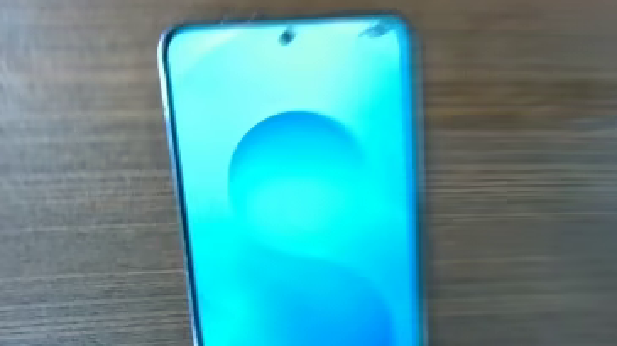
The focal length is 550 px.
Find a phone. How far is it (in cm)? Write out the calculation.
Position in the image: (289, 91)
Edges: (186, 259), (419, 236)
Span in pixels = sqrt((419 - 186)^2 + (259 - 236)^2) = 234 px
True span: about 7.3 cm
Distance from the camera = focal length * true span / span in pixels = 550 * 7.3 / 234 = 17.2 cm
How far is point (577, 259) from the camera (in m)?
0.184
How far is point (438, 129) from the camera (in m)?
0.170
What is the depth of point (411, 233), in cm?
17.4
